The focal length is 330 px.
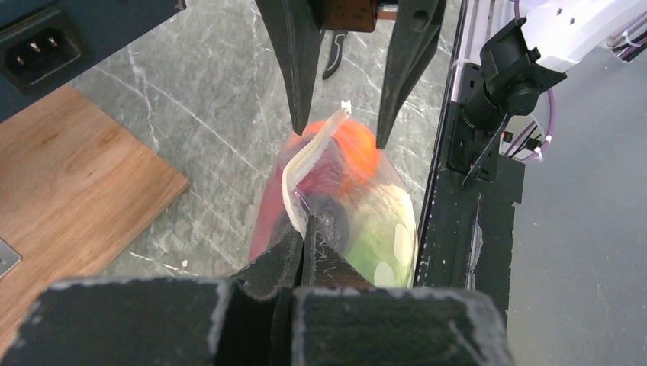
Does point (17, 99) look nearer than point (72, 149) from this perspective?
Yes

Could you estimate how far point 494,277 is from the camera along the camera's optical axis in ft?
1.33

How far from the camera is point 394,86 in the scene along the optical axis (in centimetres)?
18.2

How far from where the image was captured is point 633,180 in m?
0.49

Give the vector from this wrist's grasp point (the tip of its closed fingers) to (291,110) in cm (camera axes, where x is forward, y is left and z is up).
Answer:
(6.5, 1.4, 6.6)

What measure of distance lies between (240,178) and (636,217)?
559mm

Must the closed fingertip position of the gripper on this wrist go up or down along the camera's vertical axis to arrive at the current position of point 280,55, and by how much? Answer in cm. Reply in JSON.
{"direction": "up", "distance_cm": 9.3}

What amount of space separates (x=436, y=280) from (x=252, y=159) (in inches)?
10.84

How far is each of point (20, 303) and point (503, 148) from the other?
61.4cm

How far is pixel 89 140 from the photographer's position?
15.67 inches

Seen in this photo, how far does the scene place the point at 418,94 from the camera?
504mm

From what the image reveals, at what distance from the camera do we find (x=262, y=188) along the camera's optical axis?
0.42m

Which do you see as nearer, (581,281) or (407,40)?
(407,40)

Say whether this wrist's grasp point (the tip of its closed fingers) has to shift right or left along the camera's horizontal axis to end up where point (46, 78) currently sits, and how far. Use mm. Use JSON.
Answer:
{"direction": "left", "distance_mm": 108}

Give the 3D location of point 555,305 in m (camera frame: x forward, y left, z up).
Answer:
(0.404, -0.289, -0.149)

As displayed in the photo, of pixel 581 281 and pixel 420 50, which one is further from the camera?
pixel 581 281

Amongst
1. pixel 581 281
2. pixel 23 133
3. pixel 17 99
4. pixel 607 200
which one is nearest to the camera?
pixel 17 99

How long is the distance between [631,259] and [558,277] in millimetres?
119

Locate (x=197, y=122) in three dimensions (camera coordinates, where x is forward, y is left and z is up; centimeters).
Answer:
(44.0, 16.8, 8.4)

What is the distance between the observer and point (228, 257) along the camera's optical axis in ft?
1.25

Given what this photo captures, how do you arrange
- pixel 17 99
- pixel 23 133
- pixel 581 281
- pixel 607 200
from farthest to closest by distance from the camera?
pixel 607 200 → pixel 581 281 → pixel 23 133 → pixel 17 99

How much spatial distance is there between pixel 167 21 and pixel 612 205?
27.98 inches

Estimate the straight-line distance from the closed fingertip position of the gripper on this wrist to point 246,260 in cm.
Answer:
25.7

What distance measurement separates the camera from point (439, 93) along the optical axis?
1.673 ft

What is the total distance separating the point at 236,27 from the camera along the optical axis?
1.667 ft

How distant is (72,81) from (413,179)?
479 millimetres

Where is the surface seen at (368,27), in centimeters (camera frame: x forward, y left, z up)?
(21.8, -3.1, 10.5)
